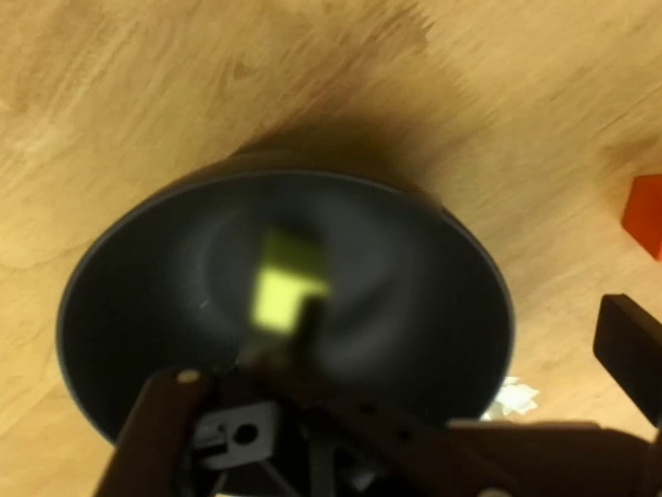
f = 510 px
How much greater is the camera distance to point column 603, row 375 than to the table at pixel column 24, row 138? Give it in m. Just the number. 0.089
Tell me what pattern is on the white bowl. The bowl isn't white; it is black or dark grey, and no pattern is visible on it.
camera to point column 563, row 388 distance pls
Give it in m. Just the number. 0.306
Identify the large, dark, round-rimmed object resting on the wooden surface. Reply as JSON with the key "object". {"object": "bowl"}
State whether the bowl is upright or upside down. Upright
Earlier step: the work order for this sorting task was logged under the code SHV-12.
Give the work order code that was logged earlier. SHV-12
